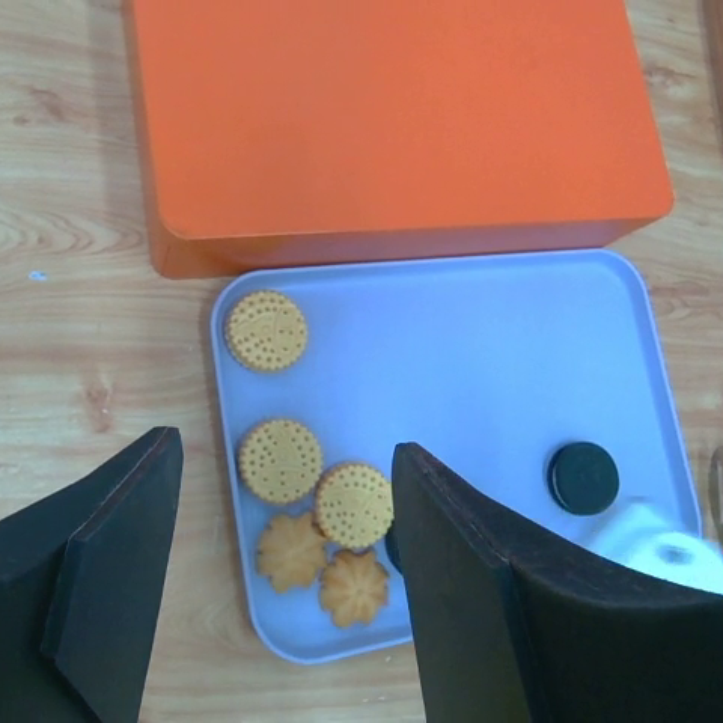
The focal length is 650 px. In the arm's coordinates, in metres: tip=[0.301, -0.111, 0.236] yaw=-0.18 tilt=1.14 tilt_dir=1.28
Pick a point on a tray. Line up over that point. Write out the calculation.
Tray: at (481, 357)
Where the gripper would land: (188, 496)
Error right in the picture ≈ 0.183 m
Error up in the picture ≈ 0.095 m
Picture right, in the arm's axes = (cos(yaw), sin(yaw)) = (cos(-0.18), sin(-0.18)) = (0.984, -0.179)
Picture up, in the arm's axes = (-sin(yaw), cos(yaw)) = (0.179, 0.984)
Move = error right × picture right + error up × picture up = 0.183 × (0.984, -0.179) + 0.095 × (0.179, 0.984) = (0.197, 0.061) m
Goal = tip + move = (0.301, -0.111) + (0.197, 0.061) = (0.498, -0.050) m
Distance to move = √(0.197² + 0.061²) = 0.206 m
Lined up before the move (within 0.02 m)? 0.206 ≥ 0.02, so no
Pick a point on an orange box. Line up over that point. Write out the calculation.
Orange box: at (371, 128)
Where the gripper would land: (188, 496)
Error right in the picture ≈ 0.080 m
Error up in the picture ≈ 0.197 m
Picture right, in the arm's axes = (cos(yaw), sin(yaw)) = (cos(-0.18), sin(-0.18)) = (0.984, -0.179)
Picture up, in the arm's axes = (-sin(yaw), cos(yaw)) = (0.179, 0.984)
Move = error right × picture right + error up × picture up = 0.080 × (0.984, -0.179) + 0.197 × (0.179, 0.984) = (0.114, 0.180) m
Goal = tip + move = (0.301, -0.111) + (0.114, 0.180) = (0.415, 0.069) m
Distance to move = √(0.114² + 0.180²) = 0.213 m
Lined up before the move (within 0.02 m)? 0.213 ≥ 0.02, so no
